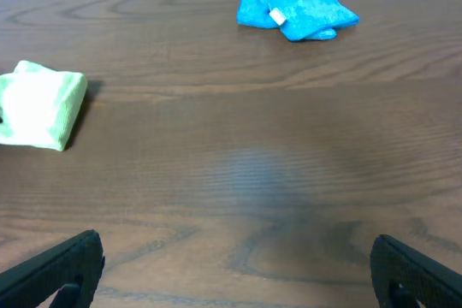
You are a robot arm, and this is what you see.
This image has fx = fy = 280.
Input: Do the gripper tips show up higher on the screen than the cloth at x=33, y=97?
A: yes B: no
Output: B
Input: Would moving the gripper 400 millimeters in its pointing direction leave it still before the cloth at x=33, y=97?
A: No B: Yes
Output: A
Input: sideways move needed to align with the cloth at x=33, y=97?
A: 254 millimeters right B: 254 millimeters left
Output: B
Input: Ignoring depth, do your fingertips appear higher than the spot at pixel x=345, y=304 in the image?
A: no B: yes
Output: B
